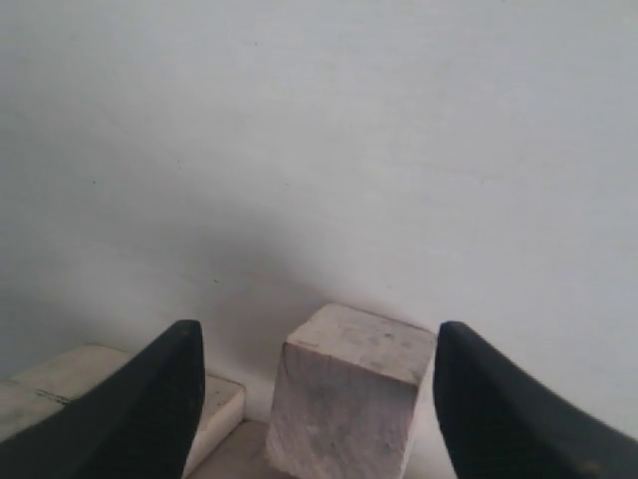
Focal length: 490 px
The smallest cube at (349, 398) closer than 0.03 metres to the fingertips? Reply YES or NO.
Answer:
YES
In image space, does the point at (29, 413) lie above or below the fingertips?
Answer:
below
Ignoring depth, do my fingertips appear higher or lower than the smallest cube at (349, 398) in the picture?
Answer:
higher
